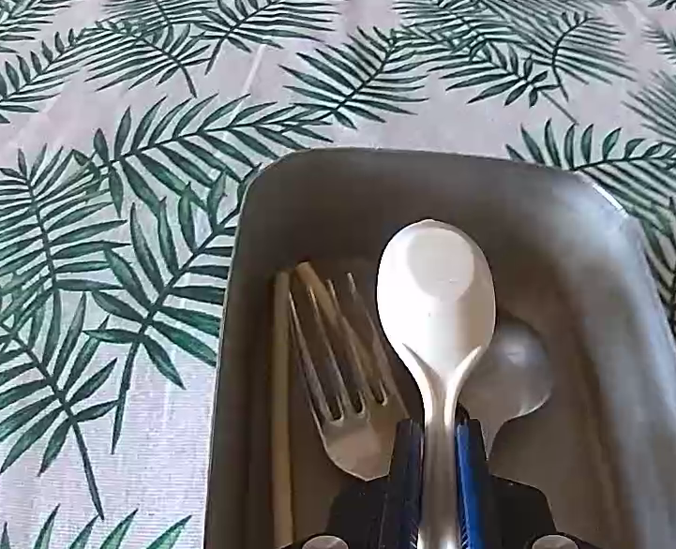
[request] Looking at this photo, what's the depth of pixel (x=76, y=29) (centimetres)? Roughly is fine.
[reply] about 34 cm
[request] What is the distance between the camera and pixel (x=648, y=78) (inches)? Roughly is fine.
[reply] about 13 in
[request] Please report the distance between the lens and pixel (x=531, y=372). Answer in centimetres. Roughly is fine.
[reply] about 18 cm
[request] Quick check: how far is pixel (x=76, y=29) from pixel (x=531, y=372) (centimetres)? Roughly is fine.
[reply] about 35 cm
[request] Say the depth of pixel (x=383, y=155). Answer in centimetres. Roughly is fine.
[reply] about 18 cm
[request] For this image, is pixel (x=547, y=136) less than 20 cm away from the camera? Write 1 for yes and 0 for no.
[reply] 0
